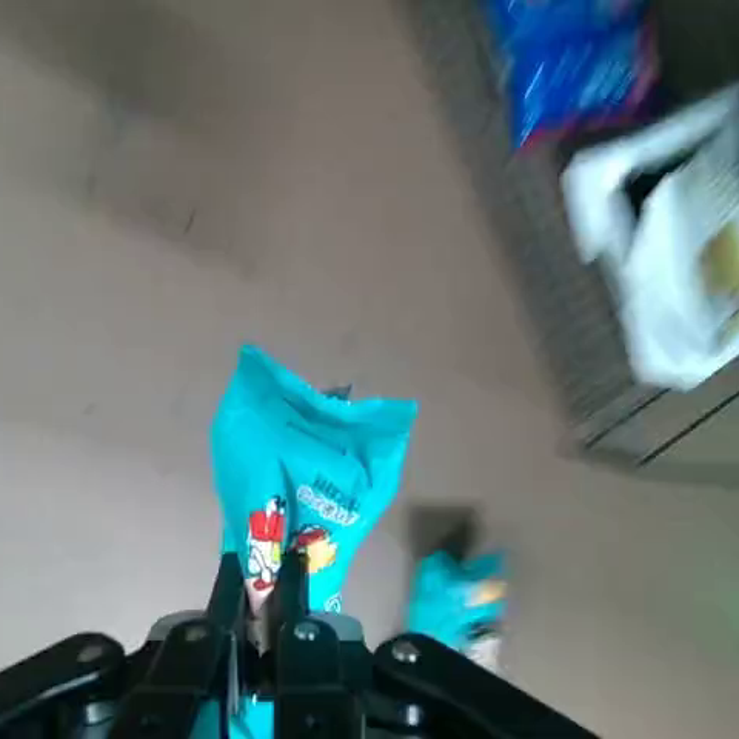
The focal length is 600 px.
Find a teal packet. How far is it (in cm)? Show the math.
Position in the image: (307, 461)
Edge pixels: (215, 466), (377, 521)
Size in the image = sqrt((377 - 215)**2 + (521 - 466)**2) = 171 px
Real size ~ 4.3 cm
Depth = focal length * real size / size in the image = 600 * 4.3 / 171 = 15.1 cm
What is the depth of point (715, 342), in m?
0.364
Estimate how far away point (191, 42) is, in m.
0.319
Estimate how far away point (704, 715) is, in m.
0.457
